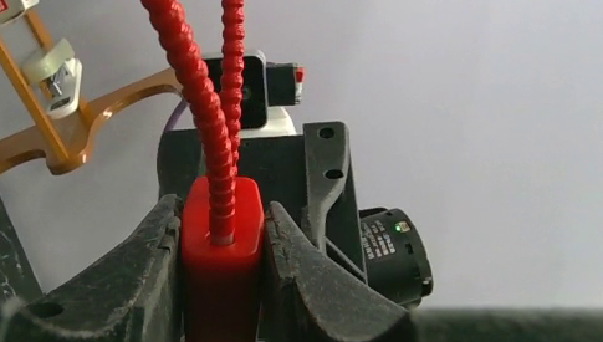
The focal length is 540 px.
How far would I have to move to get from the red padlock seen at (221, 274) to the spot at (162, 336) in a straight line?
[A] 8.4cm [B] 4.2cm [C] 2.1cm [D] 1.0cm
C
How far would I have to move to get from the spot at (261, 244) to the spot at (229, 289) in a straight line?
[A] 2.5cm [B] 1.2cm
B
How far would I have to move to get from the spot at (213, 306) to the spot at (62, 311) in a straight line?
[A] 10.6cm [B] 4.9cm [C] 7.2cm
B
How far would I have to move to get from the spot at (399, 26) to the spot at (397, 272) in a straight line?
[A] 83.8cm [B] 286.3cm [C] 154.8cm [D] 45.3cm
D
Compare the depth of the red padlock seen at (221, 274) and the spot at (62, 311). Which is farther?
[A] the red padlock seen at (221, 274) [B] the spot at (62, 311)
A
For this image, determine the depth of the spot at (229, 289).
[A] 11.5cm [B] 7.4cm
A
